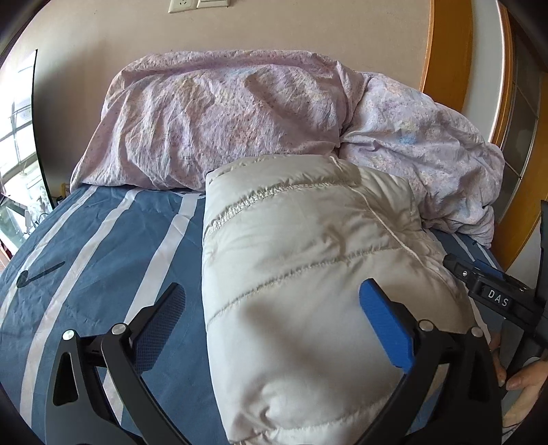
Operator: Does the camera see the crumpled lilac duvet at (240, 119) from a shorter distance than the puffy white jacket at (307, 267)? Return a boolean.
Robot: False
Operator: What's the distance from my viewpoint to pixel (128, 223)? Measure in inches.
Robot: 11.1 in.
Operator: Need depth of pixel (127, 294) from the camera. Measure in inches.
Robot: 7.6 in.
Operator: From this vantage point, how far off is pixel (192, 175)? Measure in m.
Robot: 0.339 m.
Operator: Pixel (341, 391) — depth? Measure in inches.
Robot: 2.8 in.
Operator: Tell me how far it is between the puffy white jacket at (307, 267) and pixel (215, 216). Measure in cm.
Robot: 10.5 cm.
